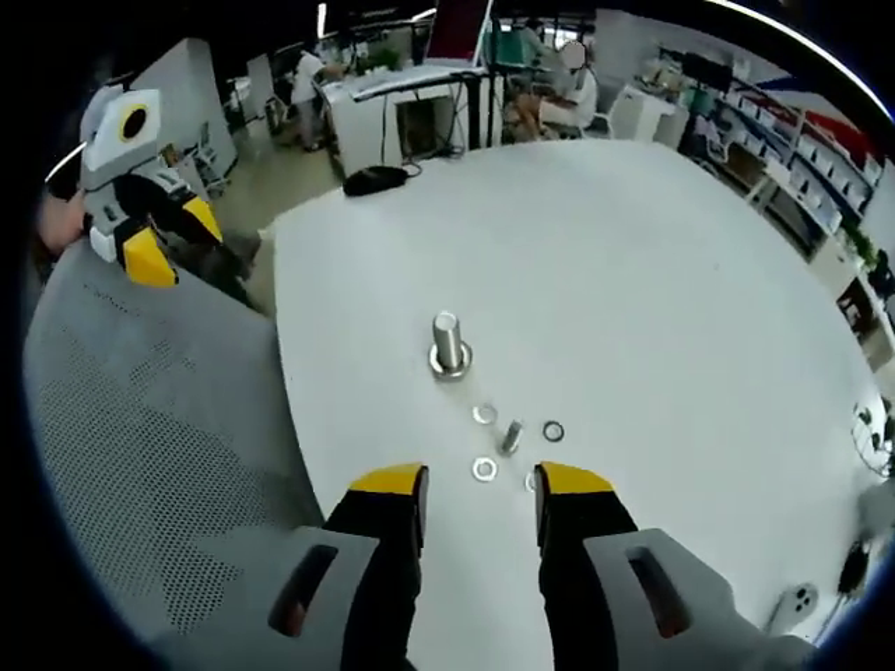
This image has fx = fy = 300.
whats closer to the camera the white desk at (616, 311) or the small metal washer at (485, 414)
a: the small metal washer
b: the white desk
a
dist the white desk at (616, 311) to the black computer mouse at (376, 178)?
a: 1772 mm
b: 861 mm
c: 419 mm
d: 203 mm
c
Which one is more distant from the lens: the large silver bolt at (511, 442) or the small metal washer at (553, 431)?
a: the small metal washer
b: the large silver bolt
a
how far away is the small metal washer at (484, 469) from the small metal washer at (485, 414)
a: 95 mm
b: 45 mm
b
